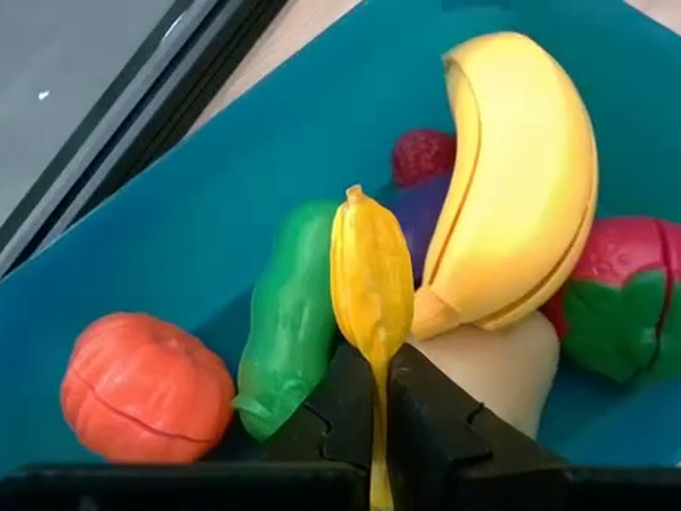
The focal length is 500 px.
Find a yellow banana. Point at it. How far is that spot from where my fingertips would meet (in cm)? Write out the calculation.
Where the fingertips would meet: at (376, 370), depth ≈ 11.0 cm
Yellow banana: at (516, 216), depth ≈ 11.0 cm
Ahead = object depth - fingertip depth = 11.0 - 11.0 = 0.0 cm
Right of the fingertips ≈ 3.1 cm
Down from the fingertips ≈ -3.4 cm
Straight-line distance = √(ahead² + right² + down²) = √(0.0² + 3.1² + (-3.4)²) = 4.6 cm
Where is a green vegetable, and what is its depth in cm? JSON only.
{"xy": [292, 321], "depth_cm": 14.7}
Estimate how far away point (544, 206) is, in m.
0.109
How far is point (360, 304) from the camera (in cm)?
9.8
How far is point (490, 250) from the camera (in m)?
0.111
